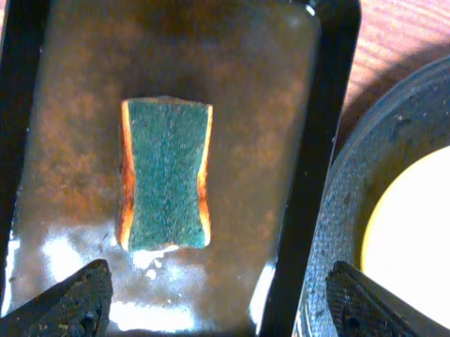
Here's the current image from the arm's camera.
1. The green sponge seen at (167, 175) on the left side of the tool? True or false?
true
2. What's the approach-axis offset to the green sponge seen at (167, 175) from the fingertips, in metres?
About 0.083 metres, forward only.
